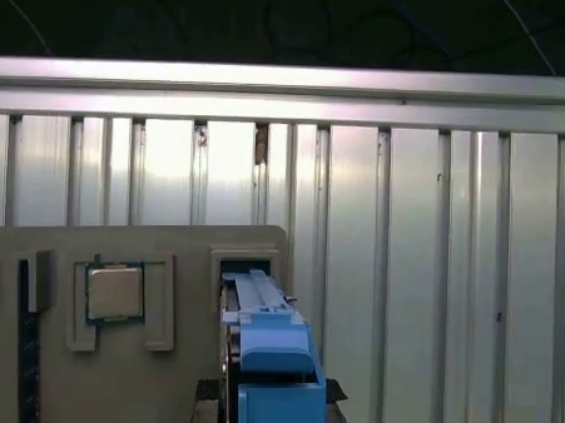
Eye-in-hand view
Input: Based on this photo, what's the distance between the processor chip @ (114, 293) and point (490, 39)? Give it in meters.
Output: 1.214 m
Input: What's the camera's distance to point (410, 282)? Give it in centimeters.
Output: 33.4 cm
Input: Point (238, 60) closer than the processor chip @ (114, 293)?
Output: nope
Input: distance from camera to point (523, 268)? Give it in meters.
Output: 0.343 m
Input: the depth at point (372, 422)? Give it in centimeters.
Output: 32.8 cm
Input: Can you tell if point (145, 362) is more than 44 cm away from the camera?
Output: nope
